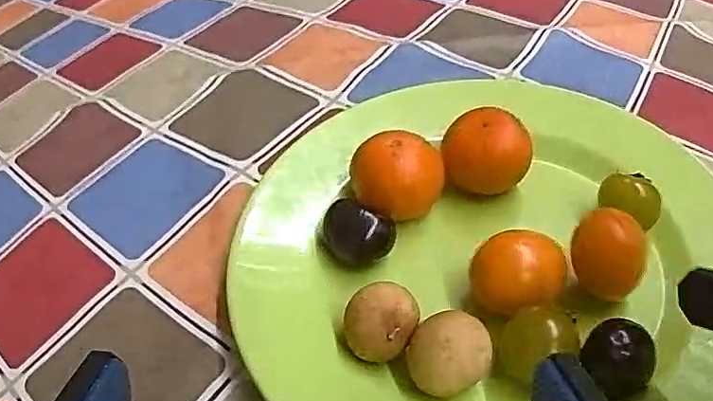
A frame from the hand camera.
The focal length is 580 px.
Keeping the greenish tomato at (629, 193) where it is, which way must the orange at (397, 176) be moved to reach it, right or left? right
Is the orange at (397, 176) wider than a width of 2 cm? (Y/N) Y
